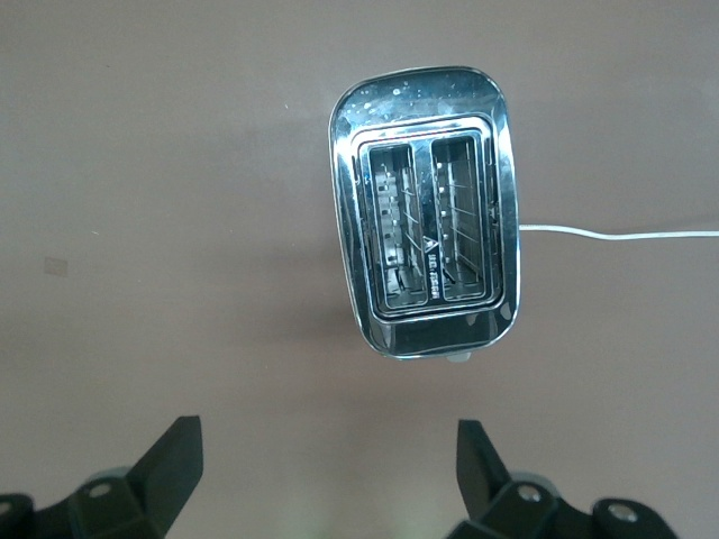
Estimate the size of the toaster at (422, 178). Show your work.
Actual size ≈ 24.8 cm
Endpoints: (411, 69), (442, 354)
Size in pixels = sqrt((442 - 411)^2 + (354 - 69)^2) = 287 px
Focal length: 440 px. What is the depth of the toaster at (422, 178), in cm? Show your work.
Distance = focal length * actual size / size in pixels = 440 * 24.8 / 287 = 38.0 cm
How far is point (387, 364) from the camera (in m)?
0.60
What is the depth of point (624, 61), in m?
0.52
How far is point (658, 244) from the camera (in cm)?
56.3
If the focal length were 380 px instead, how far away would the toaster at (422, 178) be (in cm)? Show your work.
Distance = focal length * actual size / size in pixels = 380 * 24.8 / 287 = 32.8 cm
